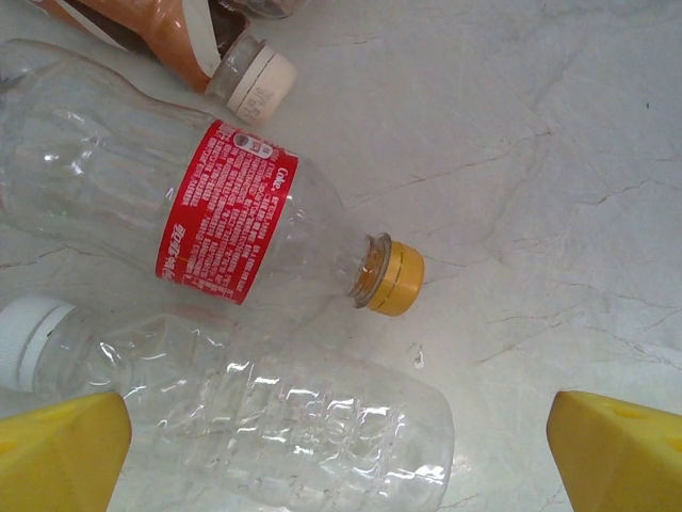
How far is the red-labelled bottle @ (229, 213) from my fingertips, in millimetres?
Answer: 68 mm
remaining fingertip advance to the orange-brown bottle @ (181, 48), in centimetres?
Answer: 11.1 cm
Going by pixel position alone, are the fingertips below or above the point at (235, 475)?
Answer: Above
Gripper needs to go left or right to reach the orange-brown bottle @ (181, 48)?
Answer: Left
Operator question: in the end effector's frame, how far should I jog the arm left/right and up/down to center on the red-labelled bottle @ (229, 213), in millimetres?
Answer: Left: 33 mm, then up: 28 mm
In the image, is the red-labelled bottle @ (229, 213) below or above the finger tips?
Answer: Above
